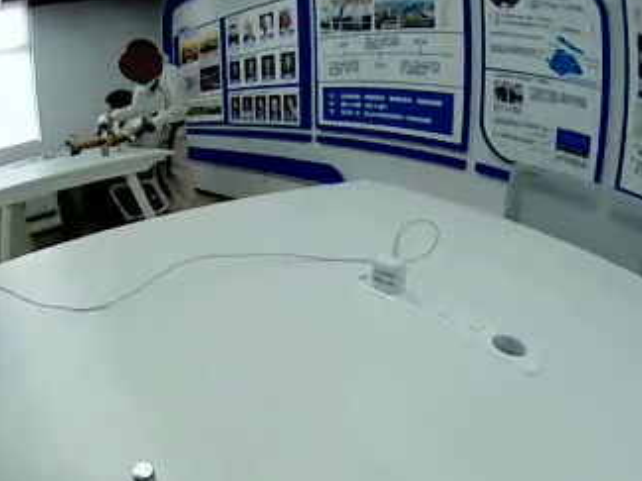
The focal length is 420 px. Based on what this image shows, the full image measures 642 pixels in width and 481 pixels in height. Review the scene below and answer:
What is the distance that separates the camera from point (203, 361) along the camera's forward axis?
0.355m

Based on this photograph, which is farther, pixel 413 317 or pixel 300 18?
pixel 300 18

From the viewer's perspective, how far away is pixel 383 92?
2.545 metres

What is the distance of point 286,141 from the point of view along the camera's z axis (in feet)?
10.954

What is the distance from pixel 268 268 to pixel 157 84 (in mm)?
2280

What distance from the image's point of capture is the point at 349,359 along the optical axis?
37.3cm

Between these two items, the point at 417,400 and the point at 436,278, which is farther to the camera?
the point at 436,278

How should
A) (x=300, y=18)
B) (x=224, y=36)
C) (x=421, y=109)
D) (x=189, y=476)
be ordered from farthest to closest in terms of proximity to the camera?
(x=224, y=36) > (x=300, y=18) > (x=421, y=109) > (x=189, y=476)

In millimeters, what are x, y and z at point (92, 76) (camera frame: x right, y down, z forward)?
(-2387, -2002, 3930)

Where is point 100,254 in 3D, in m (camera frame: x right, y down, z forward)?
(-0.360, 0.009, 0.622)

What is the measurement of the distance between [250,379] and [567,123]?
207.2 cm

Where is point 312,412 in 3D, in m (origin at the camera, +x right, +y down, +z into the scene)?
(-0.005, 0.131, 0.300)

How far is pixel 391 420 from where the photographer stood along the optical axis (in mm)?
296

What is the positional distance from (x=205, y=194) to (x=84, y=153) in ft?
5.920

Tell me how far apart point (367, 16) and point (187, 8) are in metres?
2.441

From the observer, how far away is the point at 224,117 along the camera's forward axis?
3875 mm

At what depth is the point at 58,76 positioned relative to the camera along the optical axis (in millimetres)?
3658

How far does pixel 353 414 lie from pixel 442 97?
2.294 metres

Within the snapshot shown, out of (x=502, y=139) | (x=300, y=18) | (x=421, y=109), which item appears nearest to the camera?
(x=502, y=139)

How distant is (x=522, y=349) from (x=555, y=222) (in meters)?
0.645

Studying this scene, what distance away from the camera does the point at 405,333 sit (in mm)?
424

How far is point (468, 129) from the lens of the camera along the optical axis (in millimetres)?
2196
